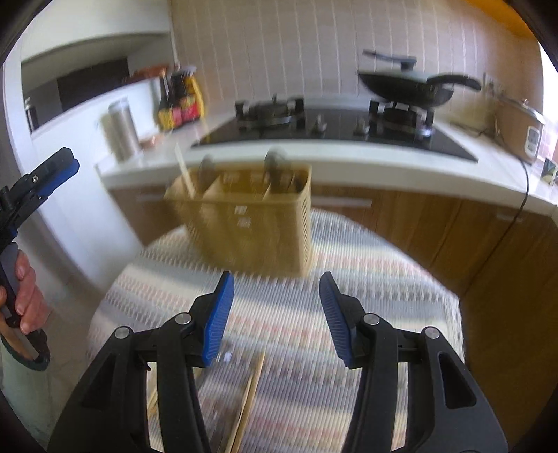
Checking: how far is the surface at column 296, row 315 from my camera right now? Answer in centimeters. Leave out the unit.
27

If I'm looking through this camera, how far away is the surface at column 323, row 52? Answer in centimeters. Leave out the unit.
64

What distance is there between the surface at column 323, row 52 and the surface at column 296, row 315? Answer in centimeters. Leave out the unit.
91

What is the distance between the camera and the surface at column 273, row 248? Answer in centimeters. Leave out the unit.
27

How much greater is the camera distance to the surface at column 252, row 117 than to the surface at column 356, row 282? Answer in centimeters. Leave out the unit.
32

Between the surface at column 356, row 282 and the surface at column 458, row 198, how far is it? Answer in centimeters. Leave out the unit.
32

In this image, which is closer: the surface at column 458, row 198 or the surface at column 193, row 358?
surface at column 193, row 358

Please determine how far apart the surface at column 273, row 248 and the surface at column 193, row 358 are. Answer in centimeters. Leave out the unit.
21

